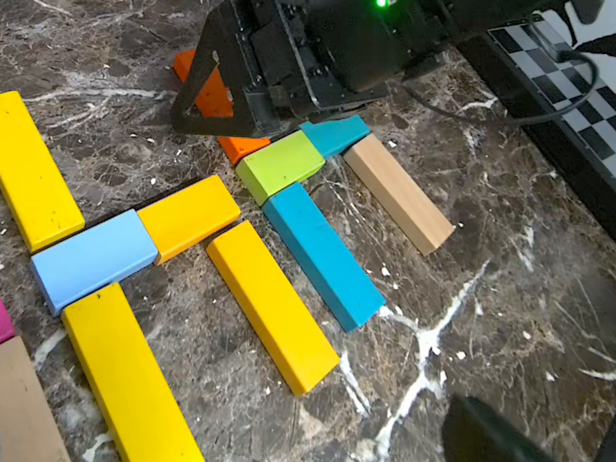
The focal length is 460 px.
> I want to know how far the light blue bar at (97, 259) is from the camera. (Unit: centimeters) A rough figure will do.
About 23 cm.
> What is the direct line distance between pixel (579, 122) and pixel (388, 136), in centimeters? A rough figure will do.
Best guess: 22 cm.
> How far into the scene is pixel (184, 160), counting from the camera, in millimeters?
Around 301 mm.
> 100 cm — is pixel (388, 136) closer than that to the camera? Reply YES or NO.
YES
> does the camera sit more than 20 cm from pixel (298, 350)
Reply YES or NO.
YES
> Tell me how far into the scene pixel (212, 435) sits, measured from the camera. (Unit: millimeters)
I'd estimate 245 mm.
